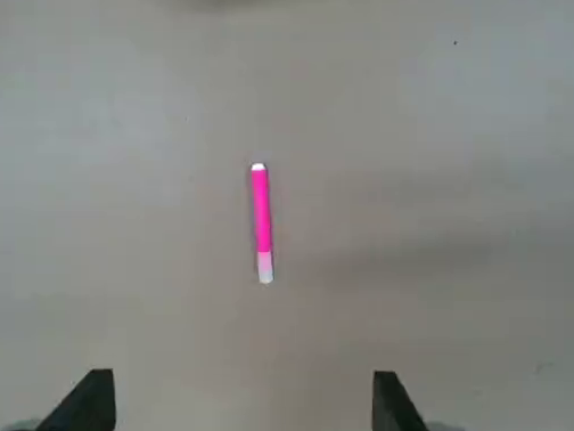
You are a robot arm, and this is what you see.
**Based on this photo, what's the distance between the point at [267, 217] and the point at [428, 412] in meters?**
around 0.316m

**How far away from the viewer does the point at [425, 317] sit in meters?**
around 0.524m

**Estimate the real-world distance between the point at [304, 237] and the point at [137, 42]. (Unit: meters)**
around 0.275m

**Find the depth of the point at [428, 412]. (Unit: meters)**
around 0.541m

**Please estimate how far the point at [521, 216] lies from the point at [193, 164]. (Unit: meters)**
around 0.376m

**How far away from the viewer does the point at [521, 216] sit in meters?**
around 0.513m

**Give the depth of the point at [193, 164] relative to the camera. (Unit: meters)**
around 0.485m

